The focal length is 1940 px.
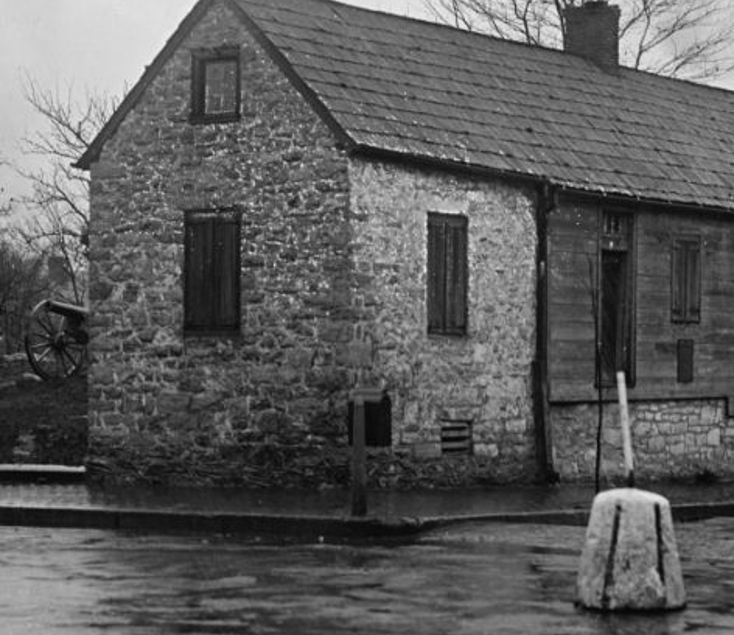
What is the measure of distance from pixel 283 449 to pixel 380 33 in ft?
22.2

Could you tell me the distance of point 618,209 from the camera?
1148 inches

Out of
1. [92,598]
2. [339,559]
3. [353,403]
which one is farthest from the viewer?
[353,403]

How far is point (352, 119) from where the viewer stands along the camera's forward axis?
2478 centimetres

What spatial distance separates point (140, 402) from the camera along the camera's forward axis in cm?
2614

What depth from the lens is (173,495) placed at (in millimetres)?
23276

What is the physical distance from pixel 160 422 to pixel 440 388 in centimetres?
375

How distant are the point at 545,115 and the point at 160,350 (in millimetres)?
7469

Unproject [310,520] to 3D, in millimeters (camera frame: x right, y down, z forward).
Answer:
(-566, 2024, 19406)

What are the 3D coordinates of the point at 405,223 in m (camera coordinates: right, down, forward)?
(0.49, -1.22, 25.22)

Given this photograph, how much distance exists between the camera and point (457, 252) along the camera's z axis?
26.1 metres

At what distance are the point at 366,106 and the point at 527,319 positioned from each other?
13.4 ft

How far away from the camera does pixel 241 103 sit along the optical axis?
2539cm

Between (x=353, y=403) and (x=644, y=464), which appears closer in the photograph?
(x=353, y=403)

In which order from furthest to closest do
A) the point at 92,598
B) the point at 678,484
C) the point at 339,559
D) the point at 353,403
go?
the point at 678,484 → the point at 353,403 → the point at 339,559 → the point at 92,598

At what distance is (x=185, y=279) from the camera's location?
25831 millimetres

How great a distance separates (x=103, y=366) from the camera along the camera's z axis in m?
26.6

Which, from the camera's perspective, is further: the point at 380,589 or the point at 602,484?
the point at 602,484

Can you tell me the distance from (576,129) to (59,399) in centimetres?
1133

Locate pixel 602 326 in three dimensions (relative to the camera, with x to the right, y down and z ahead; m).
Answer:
(3.54, 0.13, 29.11)

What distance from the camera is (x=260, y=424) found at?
24927 mm

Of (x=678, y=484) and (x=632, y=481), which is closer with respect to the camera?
(x=632, y=481)

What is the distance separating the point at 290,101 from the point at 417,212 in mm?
2215
